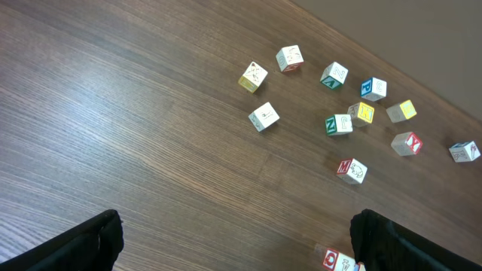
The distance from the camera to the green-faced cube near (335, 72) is 409 millimetres.
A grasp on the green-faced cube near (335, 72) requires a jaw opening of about 38 millimetres.
